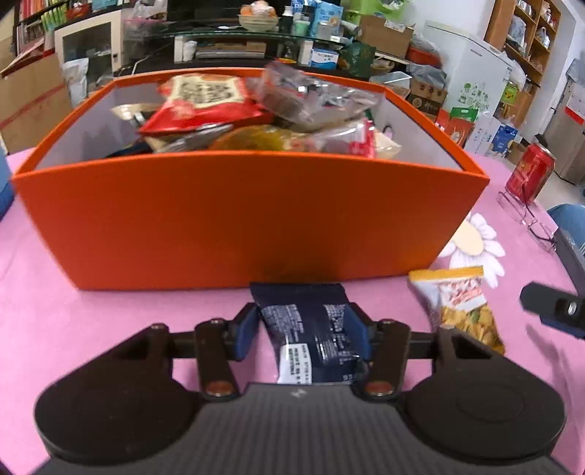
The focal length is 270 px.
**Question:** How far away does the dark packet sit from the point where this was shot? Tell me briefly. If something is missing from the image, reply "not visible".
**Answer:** Roughly 15 centimeters from the viewpoint.

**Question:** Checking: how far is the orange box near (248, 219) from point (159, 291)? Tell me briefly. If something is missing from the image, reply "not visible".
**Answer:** Approximately 9 centimeters.

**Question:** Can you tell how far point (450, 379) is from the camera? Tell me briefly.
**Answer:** Estimated at 6 centimeters.

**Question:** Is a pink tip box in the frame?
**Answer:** no

